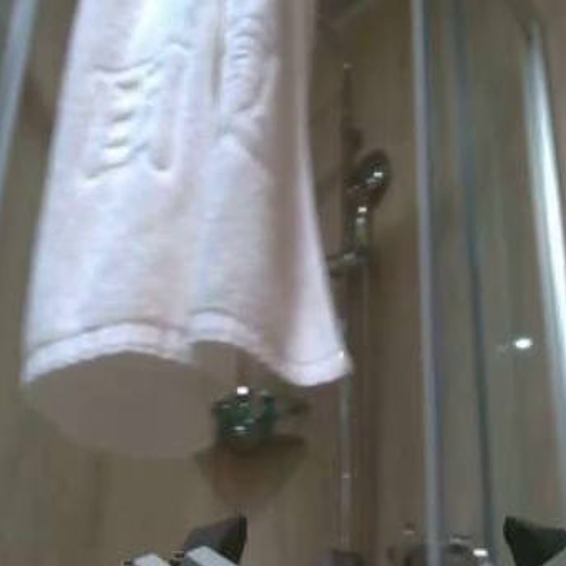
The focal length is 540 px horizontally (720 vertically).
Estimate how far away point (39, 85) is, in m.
1.101
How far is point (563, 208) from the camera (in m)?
1.031
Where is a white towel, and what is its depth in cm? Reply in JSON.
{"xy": [180, 258], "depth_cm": 38.6}
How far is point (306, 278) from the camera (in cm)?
41.8
